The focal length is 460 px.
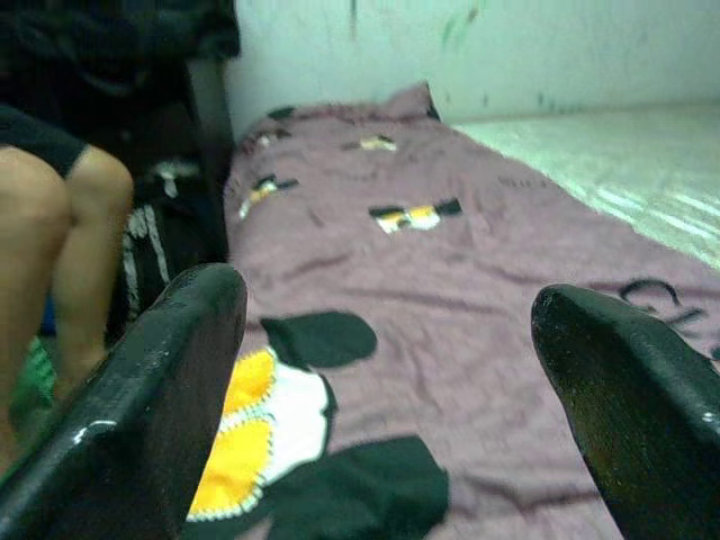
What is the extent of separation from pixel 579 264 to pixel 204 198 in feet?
2.874

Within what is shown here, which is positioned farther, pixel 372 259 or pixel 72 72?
pixel 72 72

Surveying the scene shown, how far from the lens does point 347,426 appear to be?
0.298m

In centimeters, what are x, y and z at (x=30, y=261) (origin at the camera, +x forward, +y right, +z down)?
(55.1, -39.8, -1.2)

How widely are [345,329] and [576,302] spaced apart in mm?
322

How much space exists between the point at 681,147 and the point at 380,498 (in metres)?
1.064

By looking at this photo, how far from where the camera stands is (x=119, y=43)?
2.851ft

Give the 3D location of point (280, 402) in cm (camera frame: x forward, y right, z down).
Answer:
(32.7, -5.8, 9.3)

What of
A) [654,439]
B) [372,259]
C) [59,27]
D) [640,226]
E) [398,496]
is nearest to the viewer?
[654,439]

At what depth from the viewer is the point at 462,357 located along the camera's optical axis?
36.0 centimetres

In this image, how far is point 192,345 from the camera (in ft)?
0.227

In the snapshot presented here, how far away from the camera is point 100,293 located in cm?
85.3

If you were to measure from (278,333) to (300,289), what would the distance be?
0.261 ft

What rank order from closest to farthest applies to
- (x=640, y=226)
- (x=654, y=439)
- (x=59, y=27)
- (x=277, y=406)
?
(x=654, y=439) → (x=277, y=406) → (x=640, y=226) → (x=59, y=27)

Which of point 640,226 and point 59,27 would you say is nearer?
point 640,226

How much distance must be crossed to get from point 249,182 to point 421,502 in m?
0.873

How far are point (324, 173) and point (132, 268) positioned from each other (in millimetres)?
515

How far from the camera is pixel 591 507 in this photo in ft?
0.768

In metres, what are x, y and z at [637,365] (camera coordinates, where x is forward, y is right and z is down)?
(0.067, 0.040, 0.014)

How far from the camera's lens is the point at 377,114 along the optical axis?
4.055 ft

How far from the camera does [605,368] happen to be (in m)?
0.076

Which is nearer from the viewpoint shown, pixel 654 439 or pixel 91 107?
pixel 654 439

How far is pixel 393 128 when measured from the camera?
116.5 cm
